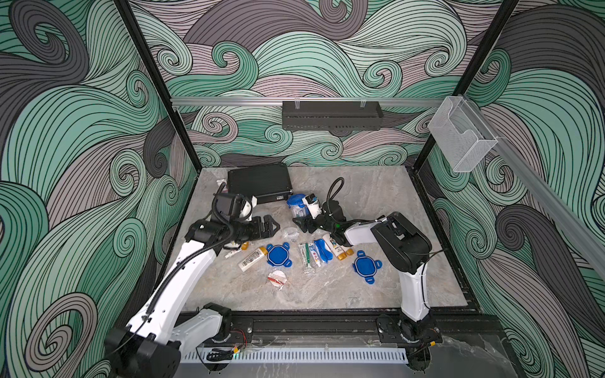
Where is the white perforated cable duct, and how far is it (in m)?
(371, 353), 0.714 m
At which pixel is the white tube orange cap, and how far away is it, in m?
(262, 251), 0.910 m
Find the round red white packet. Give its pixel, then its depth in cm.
(277, 278), 85.9 cm
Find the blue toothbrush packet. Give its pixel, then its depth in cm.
(325, 254), 92.1 cm
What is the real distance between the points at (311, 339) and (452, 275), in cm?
58.5
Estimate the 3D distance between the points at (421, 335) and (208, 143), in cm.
116.3
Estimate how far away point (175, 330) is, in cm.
50.6
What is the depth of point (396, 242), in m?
0.547
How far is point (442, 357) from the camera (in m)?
0.704
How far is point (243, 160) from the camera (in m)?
1.247
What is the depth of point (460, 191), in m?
0.955
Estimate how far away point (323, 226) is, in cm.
86.2
